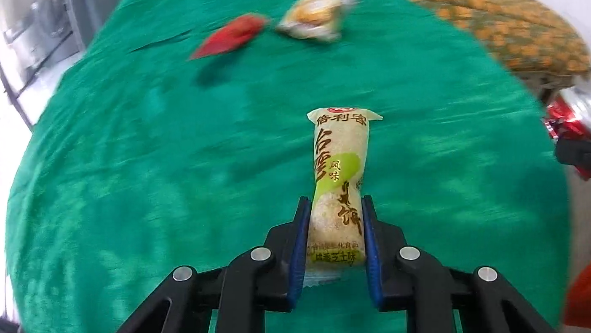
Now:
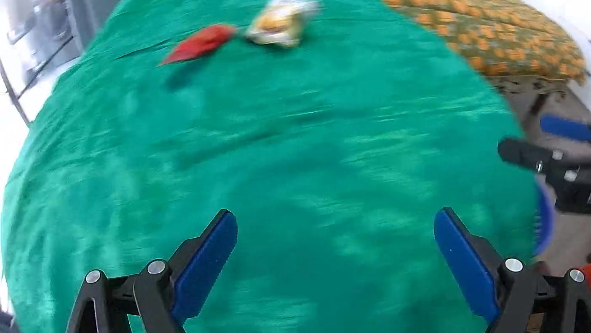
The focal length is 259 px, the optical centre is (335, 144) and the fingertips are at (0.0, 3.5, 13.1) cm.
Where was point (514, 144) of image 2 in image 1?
[570, 144]
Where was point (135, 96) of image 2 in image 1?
[161, 94]
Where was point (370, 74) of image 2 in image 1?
[420, 72]
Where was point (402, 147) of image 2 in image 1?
[467, 149]
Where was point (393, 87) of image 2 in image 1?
[443, 87]
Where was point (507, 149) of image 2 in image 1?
[562, 149]
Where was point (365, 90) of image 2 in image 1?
[420, 90]
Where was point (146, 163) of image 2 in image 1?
[191, 174]
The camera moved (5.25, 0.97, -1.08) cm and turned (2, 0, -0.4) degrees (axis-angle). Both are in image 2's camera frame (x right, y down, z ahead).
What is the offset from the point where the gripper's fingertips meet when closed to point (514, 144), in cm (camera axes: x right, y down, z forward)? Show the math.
Match in image 1: (570, 144)
Lens distortion: too large to triangulate
Depth by eye ≈ 14.5 cm
Right of the camera ≈ 12.1 cm
Down from the camera ≈ 0.1 cm
From the fingertips = (right, down, depth) − fingertips = (12.1, 0.1, 14.5) − (0.0, 3.5, 13.1) = (12.1, -3.4, 1.4) cm
Is that point where the fingertips would close? no
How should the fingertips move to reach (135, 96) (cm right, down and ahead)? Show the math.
Match in image 1: (161, 94)
Lens distortion: too large to triangulate
Depth by eye ≈ 22.2 cm
Right of the camera ≈ -22.6 cm
Down from the camera ≈ -5.3 cm
From the fingertips = (right, down, depth) − fingertips = (-22.6, -5.3, 22.2) − (0.0, 3.5, 13.1) = (-22.6, -8.8, 9.1) cm
Is that point where the fingertips would close? no
